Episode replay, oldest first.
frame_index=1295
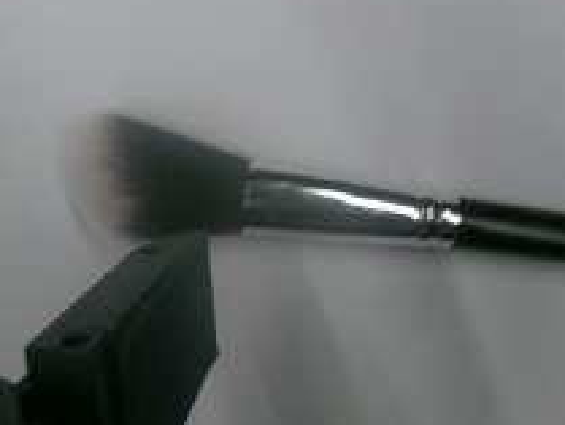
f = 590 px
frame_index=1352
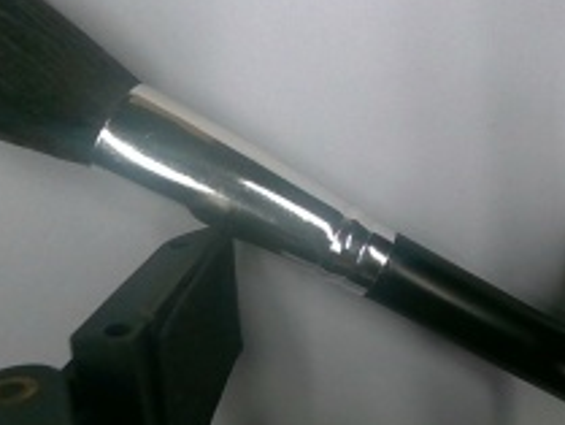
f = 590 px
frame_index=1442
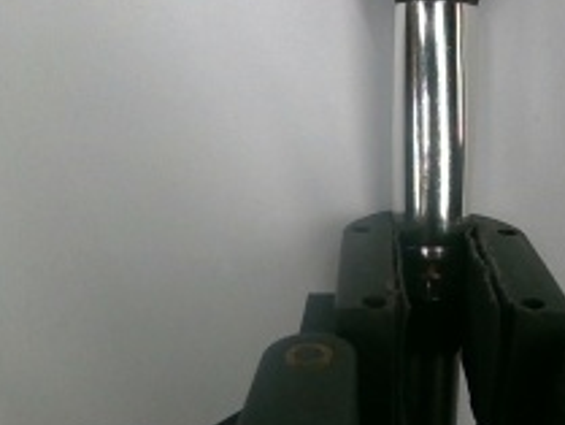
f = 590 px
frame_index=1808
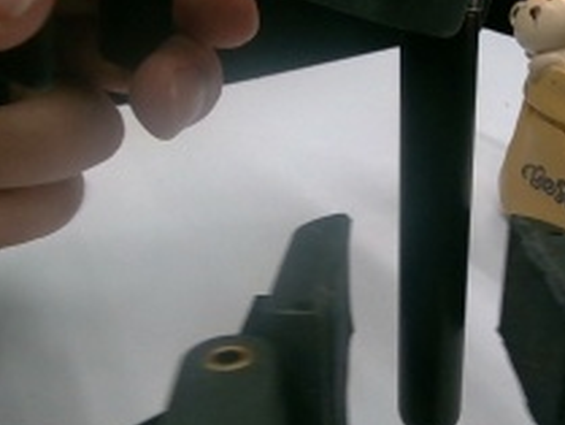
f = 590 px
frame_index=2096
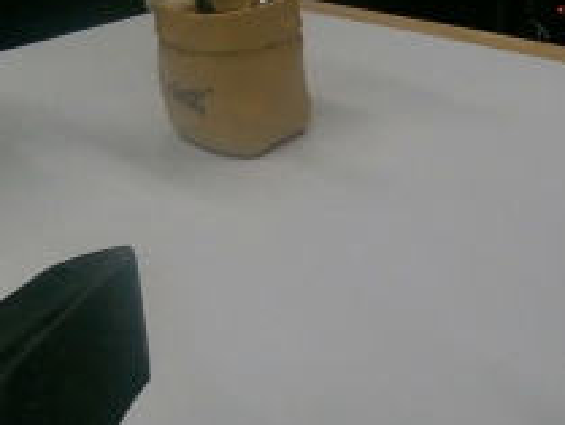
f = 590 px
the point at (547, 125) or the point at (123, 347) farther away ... point at (547, 125)
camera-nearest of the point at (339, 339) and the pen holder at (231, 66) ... point at (339, 339)
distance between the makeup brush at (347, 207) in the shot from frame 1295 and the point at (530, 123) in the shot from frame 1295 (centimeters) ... 5.3
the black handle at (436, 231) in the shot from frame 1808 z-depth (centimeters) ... 9.4
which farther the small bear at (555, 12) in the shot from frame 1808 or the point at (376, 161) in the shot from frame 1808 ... point at (376, 161) in the shot from frame 1808
